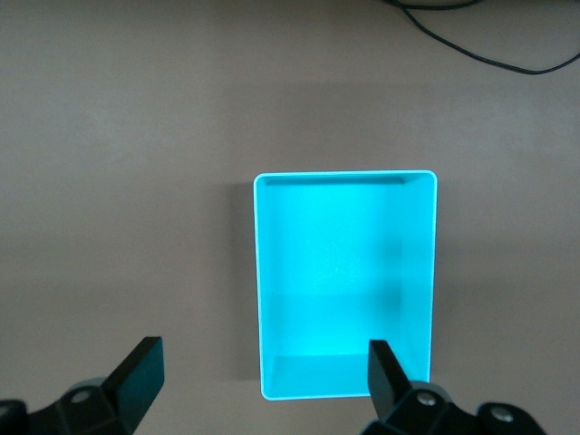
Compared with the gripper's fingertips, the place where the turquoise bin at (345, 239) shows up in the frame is higher.
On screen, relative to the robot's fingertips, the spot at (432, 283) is higher.
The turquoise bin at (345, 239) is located 40.6 cm from the end effector's fingertips.
